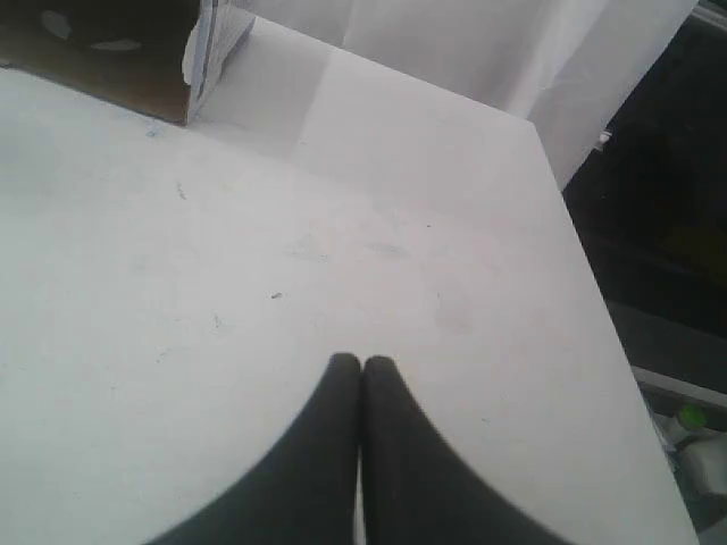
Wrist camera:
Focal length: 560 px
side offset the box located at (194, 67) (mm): left: 116
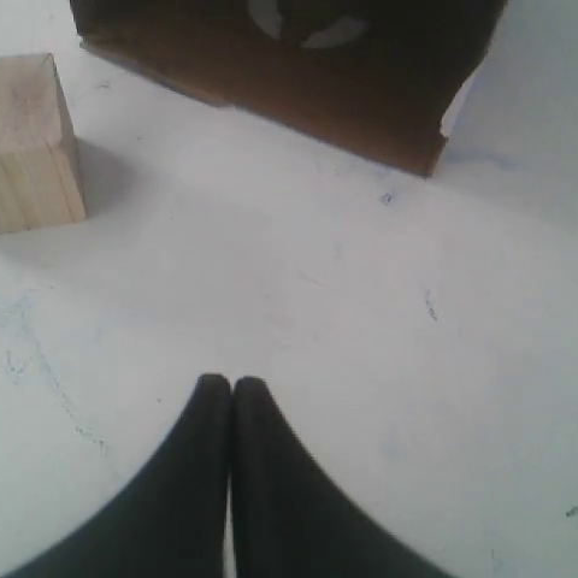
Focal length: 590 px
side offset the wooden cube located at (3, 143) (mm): left: 99
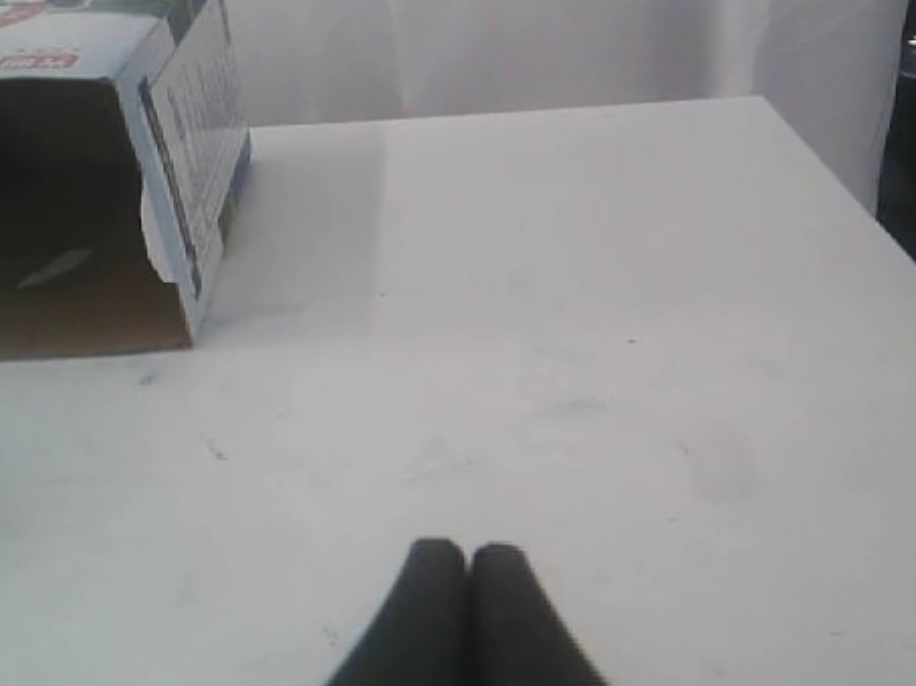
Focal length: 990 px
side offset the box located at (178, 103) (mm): left: 132
